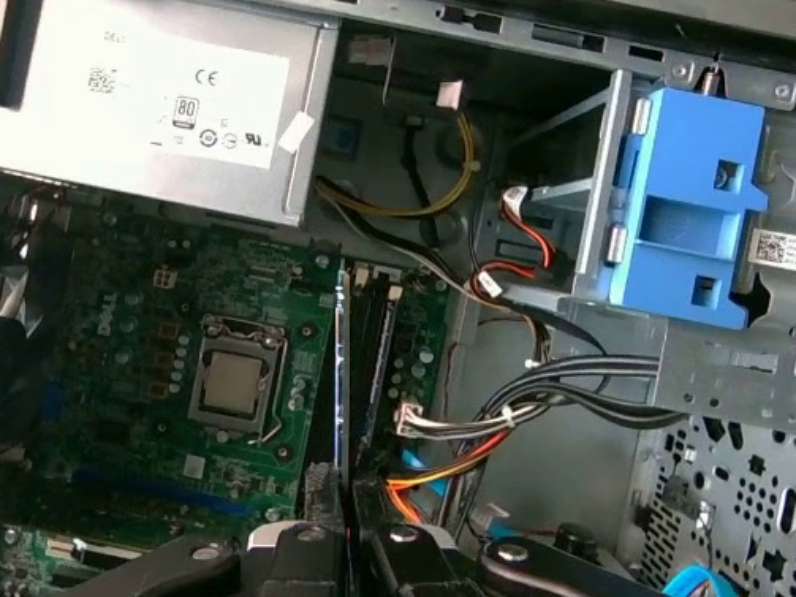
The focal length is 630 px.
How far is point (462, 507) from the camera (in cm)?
32.7
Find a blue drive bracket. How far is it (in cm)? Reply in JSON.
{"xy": [684, 171], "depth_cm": 22.4}
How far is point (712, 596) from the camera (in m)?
0.298
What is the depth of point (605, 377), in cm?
30.8
